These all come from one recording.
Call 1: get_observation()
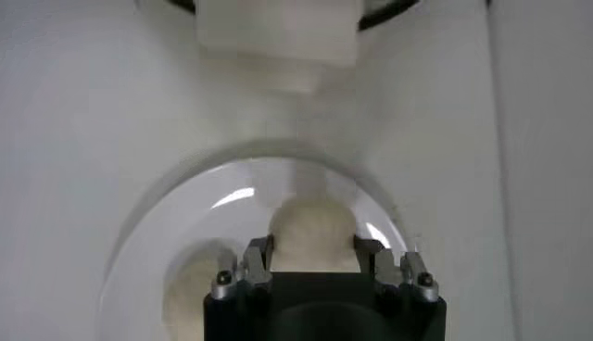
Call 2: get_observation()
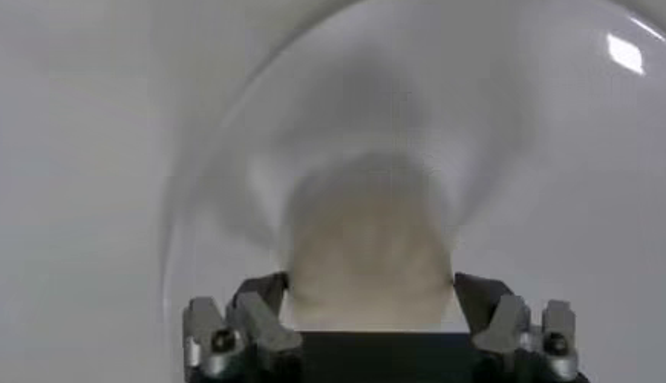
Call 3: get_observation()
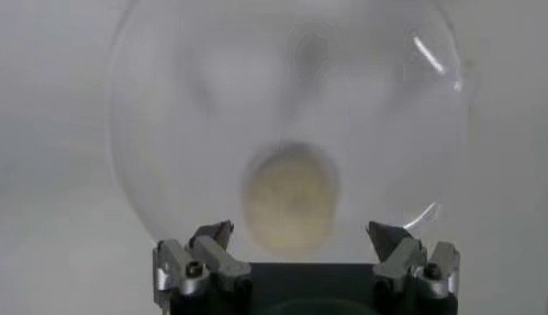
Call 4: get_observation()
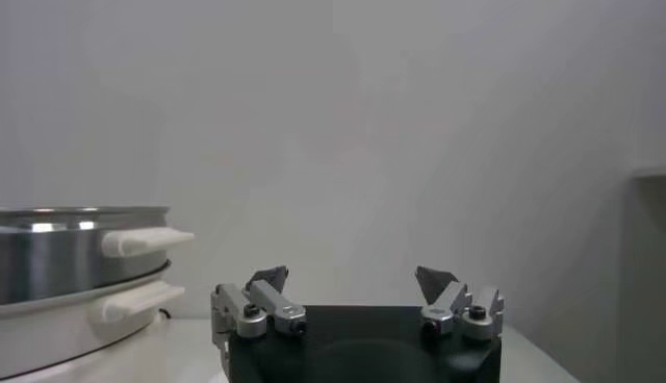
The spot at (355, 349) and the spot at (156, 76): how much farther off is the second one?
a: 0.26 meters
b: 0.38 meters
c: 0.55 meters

c

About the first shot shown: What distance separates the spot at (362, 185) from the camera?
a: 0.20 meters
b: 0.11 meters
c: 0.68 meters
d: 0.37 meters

d

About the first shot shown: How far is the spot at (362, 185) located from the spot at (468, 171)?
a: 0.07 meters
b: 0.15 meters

b

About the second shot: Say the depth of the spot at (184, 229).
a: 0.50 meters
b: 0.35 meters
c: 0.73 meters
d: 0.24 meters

d

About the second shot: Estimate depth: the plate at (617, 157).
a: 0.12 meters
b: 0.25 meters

b

